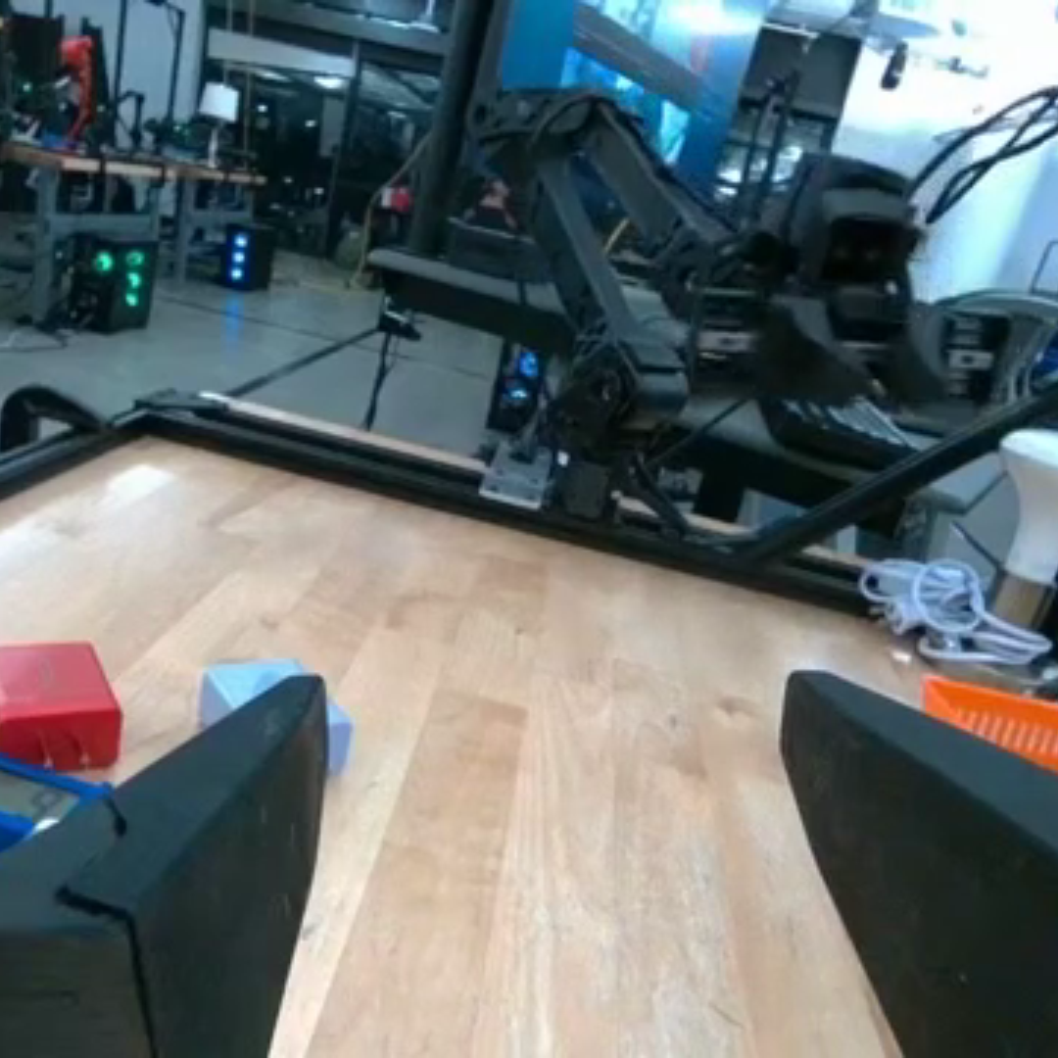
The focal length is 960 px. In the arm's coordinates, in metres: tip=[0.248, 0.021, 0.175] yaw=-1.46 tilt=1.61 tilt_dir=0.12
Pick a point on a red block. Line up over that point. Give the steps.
Red block: pixel (48, 700)
Where the gripper would land: below the image
Offset right in the image ~ -0.142 m
Offset up in the image ~ 0.230 m
Image right, in the arm's axes = (cos(yaw), sin(yaw)) = (cos(-1.46), sin(-1.46)) = (0.111, -0.994)
Image up, in the arm's axes = (-sin(yaw), cos(yaw)) = (0.994, 0.111)
Move = offset right * image right + offset up * image up = -0.142 * (0.111, -0.994) + 0.230 * (0.994, 0.111) = (0.213, 0.167) m
Target = tip + move = (0.248, 0.021) + (0.213, 0.167) = (0.461, 0.188) m
Length of the move = sqrt(0.213**2 + 0.167**2) = 0.271 m
Lined up to begin with (within 0.02 m)? 0.271 >= 0.02, so no
